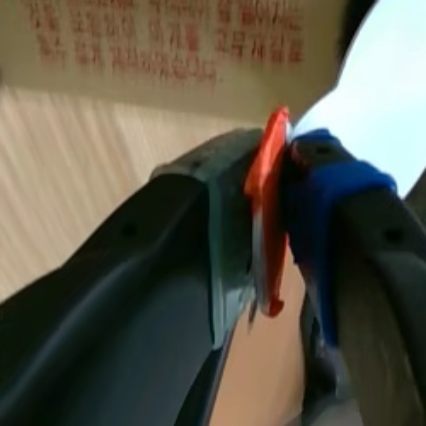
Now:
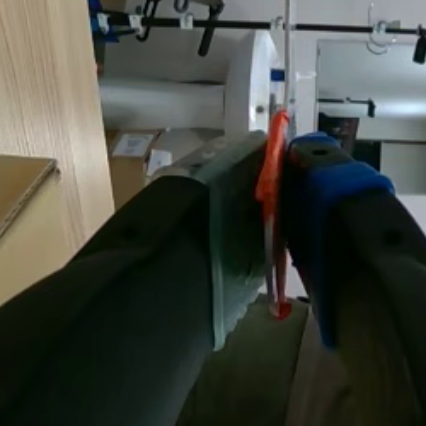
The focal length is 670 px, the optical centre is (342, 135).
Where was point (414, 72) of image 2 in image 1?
out of view
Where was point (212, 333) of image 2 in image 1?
on the gripper
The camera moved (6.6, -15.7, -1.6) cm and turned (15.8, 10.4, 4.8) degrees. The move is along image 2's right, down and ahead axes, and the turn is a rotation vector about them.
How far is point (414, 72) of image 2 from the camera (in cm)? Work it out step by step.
In image 1: out of view, so can't triangulate
Estimated depth: about 267.1 cm
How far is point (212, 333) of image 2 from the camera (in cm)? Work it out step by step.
In image 1: it moves with the camera, so can't triangulate
Estimated depth: about 10.6 cm
